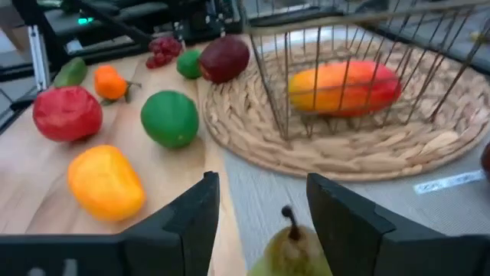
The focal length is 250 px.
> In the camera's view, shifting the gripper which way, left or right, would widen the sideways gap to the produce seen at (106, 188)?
right
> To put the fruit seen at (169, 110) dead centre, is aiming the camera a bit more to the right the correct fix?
no
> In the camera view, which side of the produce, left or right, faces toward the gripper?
right
